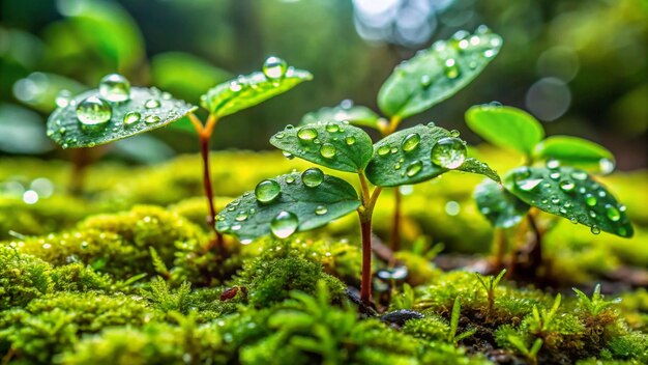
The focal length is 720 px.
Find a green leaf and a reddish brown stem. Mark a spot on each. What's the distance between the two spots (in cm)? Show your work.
Green leaf: at (116, 123), depth ≈ 12.0 cm
Reddish brown stem: at (366, 260), depth ≈ 11.8 cm
Offset across the image ≈ 4.7 cm
Depth offset = 12.0 - 11.8 = 0.2 cm
Straight-line distance = √(offset across the image² + depth offset²) = √(4.7² + 0.2²) = 4.7 cm
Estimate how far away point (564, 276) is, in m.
0.168
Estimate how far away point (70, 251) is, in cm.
13.6
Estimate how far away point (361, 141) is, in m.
0.112
